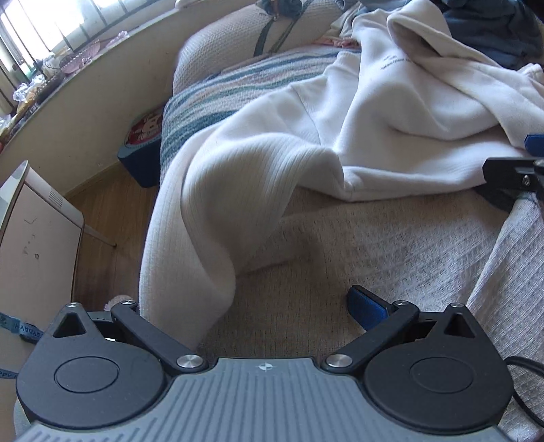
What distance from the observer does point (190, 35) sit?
0.591 m

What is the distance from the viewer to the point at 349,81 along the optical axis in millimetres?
227

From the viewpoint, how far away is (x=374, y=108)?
0.176m

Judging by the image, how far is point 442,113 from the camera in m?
0.178

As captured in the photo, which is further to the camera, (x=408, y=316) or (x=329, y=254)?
(x=329, y=254)

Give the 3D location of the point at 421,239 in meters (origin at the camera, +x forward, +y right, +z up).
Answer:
(0.158, 0.112, -0.009)

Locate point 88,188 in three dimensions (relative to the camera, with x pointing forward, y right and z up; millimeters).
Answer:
(982, -828, 183)

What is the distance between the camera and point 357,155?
0.176m

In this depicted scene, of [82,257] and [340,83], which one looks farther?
[82,257]

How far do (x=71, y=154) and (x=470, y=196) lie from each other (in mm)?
1222

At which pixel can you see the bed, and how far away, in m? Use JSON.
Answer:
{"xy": [390, 245], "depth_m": 0.162}

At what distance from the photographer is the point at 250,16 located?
1.269 ft

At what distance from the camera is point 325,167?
5.87 inches

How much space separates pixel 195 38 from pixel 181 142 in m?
0.393

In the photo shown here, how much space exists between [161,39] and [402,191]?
31.72 inches

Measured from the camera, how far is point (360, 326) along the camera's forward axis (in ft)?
0.449

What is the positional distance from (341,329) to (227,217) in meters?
0.094

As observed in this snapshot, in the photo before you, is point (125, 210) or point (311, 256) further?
point (125, 210)
